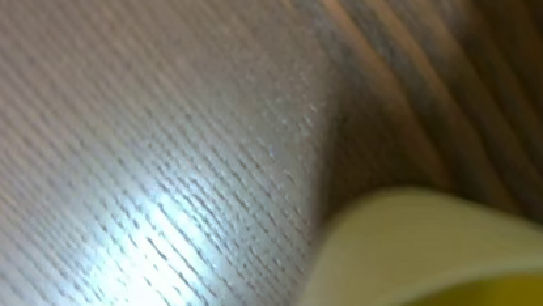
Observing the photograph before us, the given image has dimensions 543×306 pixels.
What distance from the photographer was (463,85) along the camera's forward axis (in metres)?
0.121

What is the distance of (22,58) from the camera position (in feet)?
0.436

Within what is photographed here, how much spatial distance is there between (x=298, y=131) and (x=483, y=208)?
6.2 centimetres

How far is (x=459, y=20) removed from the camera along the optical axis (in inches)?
4.70

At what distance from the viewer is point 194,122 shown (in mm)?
130

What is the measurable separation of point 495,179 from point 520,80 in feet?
0.099

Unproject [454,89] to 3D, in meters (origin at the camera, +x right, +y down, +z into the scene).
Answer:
(0.054, -0.019, 0.122)

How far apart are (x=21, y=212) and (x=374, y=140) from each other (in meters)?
0.111

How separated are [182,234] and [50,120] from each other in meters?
0.052

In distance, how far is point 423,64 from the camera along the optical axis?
0.399 feet

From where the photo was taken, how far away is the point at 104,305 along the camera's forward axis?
140mm

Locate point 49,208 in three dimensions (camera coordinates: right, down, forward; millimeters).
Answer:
(-68, 17, 138)

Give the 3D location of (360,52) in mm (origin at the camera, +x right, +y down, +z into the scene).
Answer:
(26, -29, 123)

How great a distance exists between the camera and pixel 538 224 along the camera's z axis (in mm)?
123

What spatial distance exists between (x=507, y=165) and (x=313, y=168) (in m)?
0.059

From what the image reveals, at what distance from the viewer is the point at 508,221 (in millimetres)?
123

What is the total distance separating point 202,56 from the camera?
0.128 meters
